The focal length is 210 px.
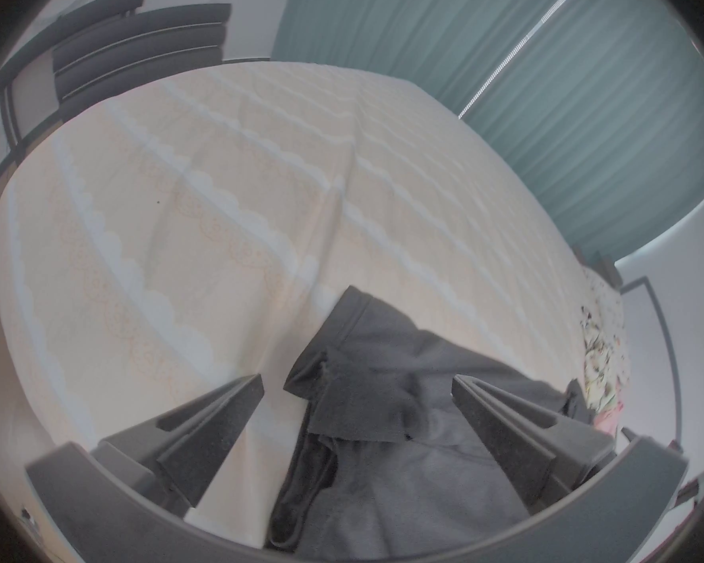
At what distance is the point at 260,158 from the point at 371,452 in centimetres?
23.2

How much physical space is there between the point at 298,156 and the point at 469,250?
21.8cm

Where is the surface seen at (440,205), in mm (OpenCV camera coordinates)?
(114, -98, 244)

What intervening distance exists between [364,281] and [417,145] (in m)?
0.309

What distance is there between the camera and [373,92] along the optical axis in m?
0.394

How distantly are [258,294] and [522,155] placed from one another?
170.3 centimetres

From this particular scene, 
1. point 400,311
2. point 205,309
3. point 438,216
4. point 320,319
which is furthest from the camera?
point 438,216

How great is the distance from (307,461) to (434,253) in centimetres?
19.6

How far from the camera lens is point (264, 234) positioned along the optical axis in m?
0.129

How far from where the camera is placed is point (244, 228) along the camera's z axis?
12.5 cm

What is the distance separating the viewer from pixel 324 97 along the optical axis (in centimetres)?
27.1

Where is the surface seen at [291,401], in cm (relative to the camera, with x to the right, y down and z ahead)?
(-3.2, 6.3, 9.8)

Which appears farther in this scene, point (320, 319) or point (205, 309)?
point (320, 319)

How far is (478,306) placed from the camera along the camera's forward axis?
0.196 m

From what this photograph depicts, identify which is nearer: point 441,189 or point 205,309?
point 205,309

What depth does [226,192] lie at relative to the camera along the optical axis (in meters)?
0.129

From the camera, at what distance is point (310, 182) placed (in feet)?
0.542

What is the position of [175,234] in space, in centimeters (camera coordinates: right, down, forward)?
(-10.9, -2.9, 10.2)

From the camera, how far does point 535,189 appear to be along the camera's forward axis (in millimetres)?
1076

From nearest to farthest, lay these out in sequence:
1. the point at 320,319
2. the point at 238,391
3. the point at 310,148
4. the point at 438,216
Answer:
1. the point at 238,391
2. the point at 320,319
3. the point at 310,148
4. the point at 438,216

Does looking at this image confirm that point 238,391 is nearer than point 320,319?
Yes

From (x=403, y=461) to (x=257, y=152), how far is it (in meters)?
0.264

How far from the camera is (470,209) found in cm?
28.5
